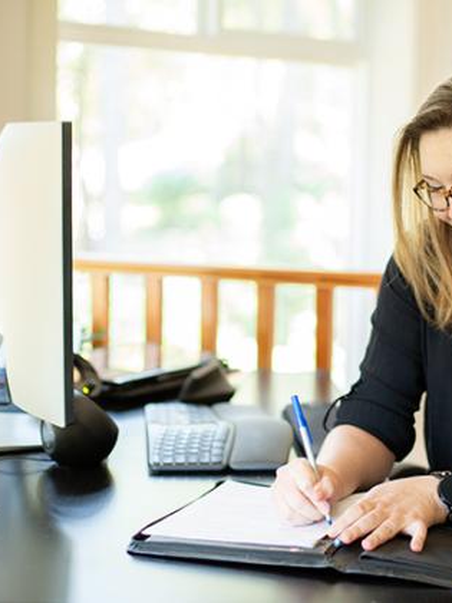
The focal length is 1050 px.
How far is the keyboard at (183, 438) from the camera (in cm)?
147.9
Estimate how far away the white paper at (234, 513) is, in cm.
116.1
